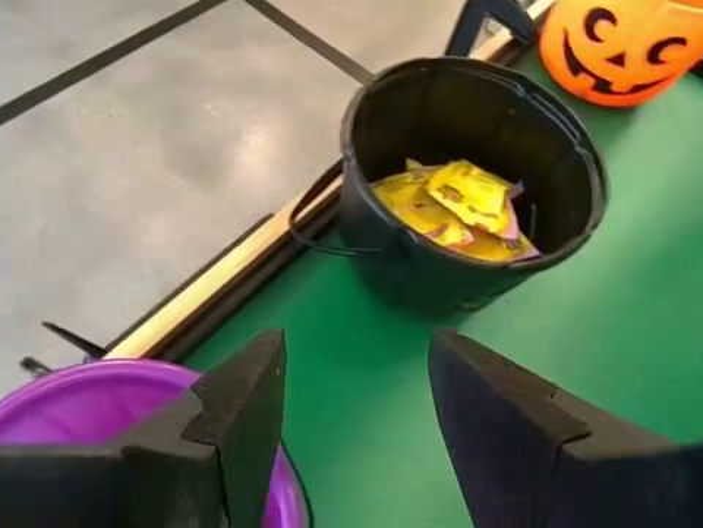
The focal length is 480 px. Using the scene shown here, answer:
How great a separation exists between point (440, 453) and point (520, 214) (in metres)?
0.199

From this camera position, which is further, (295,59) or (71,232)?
(295,59)

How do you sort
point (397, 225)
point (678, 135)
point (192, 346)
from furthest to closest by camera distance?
1. point (678, 135)
2. point (192, 346)
3. point (397, 225)

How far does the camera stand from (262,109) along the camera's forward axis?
162.7cm

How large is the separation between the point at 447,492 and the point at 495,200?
0.219 meters

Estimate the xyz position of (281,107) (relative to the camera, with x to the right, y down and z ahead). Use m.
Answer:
(-0.245, -0.544, 1.644)

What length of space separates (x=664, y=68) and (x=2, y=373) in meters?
1.400

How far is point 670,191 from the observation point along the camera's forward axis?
51.2 cm

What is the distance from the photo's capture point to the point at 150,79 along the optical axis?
1614 millimetres

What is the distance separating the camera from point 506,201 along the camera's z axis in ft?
1.235

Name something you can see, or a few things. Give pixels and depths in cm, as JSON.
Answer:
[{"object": "purple bucket", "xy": [68, 418], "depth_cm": 22.8}]

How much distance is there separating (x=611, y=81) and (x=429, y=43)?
157.8cm

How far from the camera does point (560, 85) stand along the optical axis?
562mm

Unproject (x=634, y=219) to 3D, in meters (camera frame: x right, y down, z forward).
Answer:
(0.280, -0.044, 0.487)

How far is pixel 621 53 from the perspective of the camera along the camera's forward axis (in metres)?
0.483

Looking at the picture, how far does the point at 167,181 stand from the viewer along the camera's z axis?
1433 millimetres

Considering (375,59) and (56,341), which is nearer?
(56,341)

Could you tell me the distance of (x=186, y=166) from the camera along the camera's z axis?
1467mm
